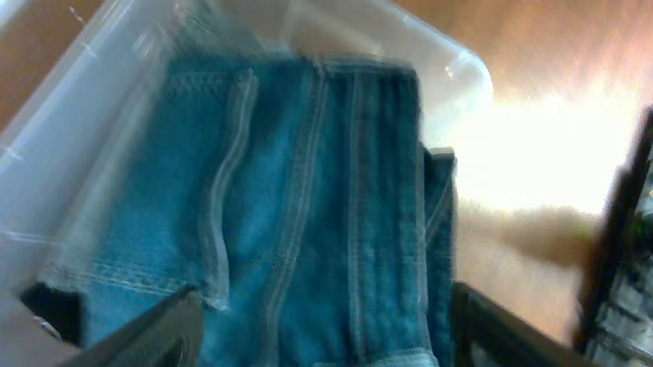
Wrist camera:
Relative to my fingers, the jeans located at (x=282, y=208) are on my left.
Relative to my fingers, the container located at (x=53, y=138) is on my left.
Ignoring sideways offset, the container is ahead of the fingertips along the approach axis by 13.9 centimeters.
The gripper's vertical error to the container, expressed in its own frame, is 0.3 centimeters up.
The remaining forward travel before the fingers are even with the jeans is 11.1 centimeters.
